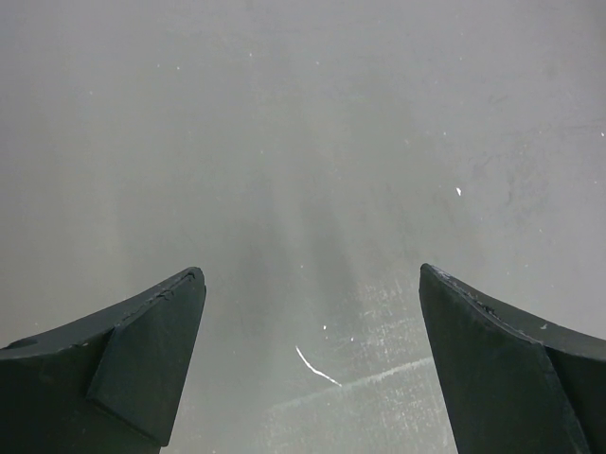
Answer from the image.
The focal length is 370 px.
Check whether the distance from the camera to the point at <101, 145> exceeds 10 centimetres.
Yes
Check whether the distance from the camera to the point at <488, 154> exceeds 60 centimetres.
No
Check whether the distance from the camera to the point at <69, 270> exceeds 10 centimetres.
Yes
Check whether the distance from the camera to the point at <72, 114> exceeds 50 centimetres.
No
